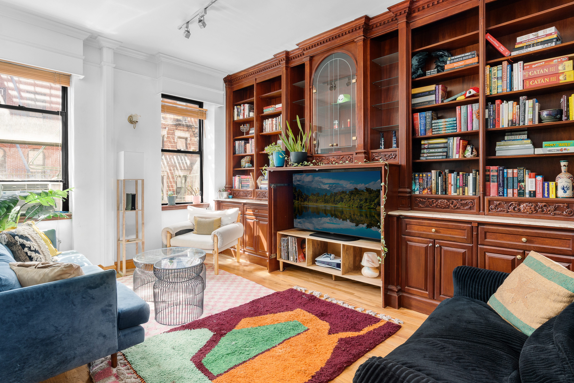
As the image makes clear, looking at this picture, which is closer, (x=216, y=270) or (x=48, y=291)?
(x=48, y=291)

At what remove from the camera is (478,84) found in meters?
2.92

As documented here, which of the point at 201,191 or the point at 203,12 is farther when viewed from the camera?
the point at 201,191

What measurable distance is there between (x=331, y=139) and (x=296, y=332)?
220 centimetres

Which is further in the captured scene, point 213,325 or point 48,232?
point 48,232

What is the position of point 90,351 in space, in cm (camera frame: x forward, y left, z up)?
(175, 110, -89)

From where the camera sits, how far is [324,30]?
3.68 meters

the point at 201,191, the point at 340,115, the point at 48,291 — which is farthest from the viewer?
the point at 201,191

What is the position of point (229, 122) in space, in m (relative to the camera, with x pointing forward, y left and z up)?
(5.15, 0.96, 1.15)

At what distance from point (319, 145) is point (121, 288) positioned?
8.54 ft

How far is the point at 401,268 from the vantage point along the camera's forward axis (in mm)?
3059

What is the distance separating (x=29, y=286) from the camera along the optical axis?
5.27 feet

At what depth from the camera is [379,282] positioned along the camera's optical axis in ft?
10.7

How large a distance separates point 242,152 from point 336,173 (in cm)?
194

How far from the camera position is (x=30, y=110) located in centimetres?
354

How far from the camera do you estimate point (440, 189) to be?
3.05m

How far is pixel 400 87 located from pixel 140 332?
121 inches

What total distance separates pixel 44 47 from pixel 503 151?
475 cm

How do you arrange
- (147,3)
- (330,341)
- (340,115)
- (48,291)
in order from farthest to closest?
(340,115)
(147,3)
(330,341)
(48,291)

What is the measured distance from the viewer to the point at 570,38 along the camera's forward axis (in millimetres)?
2586

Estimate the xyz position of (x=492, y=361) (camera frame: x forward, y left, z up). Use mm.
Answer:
(1316, -827, -684)

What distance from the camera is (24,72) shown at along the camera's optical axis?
3.32 meters

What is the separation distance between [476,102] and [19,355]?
146 inches
